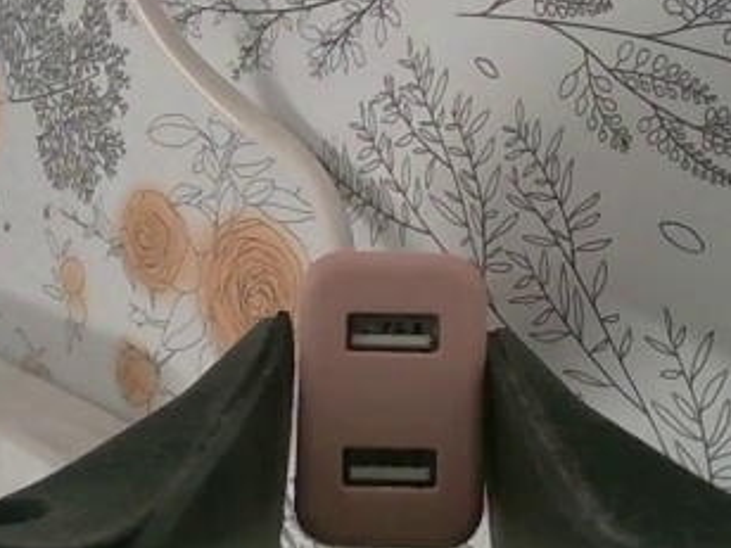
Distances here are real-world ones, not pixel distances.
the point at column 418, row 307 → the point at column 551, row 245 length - 2 inches
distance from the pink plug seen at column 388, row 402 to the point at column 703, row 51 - 3 inches
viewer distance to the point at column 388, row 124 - 7 inches
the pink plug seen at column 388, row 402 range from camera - 5 inches
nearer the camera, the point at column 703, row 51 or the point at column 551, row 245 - The point at column 703, row 51
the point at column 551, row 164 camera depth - 6 inches
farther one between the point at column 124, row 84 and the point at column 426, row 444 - The point at column 124, row 84
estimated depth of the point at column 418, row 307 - 5 inches
